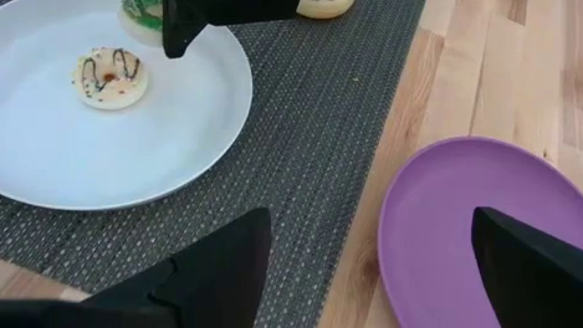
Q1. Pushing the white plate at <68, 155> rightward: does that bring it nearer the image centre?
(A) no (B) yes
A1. (B) yes

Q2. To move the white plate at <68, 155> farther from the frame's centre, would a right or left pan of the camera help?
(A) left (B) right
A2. (B) right

